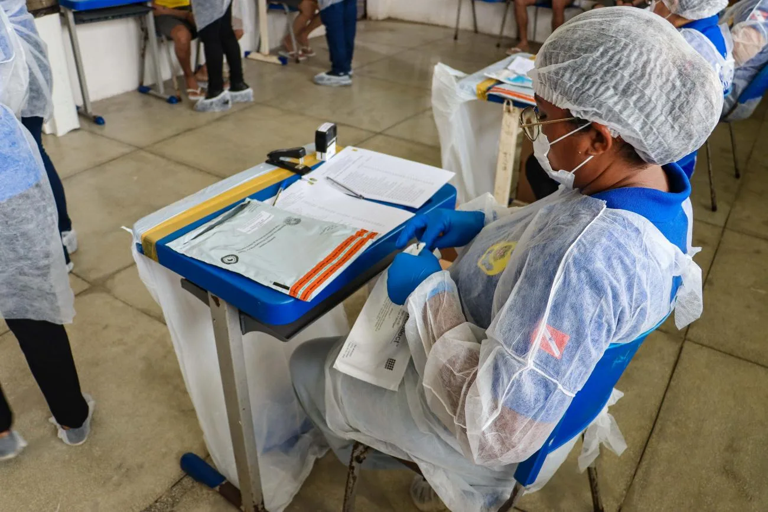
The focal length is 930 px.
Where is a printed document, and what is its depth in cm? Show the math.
Pixel: (383, 176)
Edge pixels: (320, 166), (446, 183)
Span in the image = sqrt((446 - 320)**2 + (183 - 166)**2) = 127 px
Real span ~ 25.7 cm
Depth = focal length * real span / span in the image = 930 * 25.7 / 127 = 188.2 cm
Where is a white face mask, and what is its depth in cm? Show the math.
Pixel: (547, 166)
Edge pixels: (540, 132), (572, 187)
Span in the image = sqrt((572 - 540)**2 + (187 - 132)**2) = 64 px
Real span ~ 10.6 cm
Depth = focal length * real span / span in the image = 930 * 10.6 / 64 = 154.0 cm
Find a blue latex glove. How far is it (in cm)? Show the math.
Pixel: (442, 228)
Edge pixels: (398, 237), (484, 222)
Span in the image = sqrt((484 - 398)**2 + (237 - 222)**2) = 87 px
Real span ~ 16.7 cm
Depth = focal length * real span / span in the image = 930 * 16.7 / 87 = 178.5 cm
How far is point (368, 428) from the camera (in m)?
1.656
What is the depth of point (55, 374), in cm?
196.2
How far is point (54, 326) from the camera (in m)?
1.901
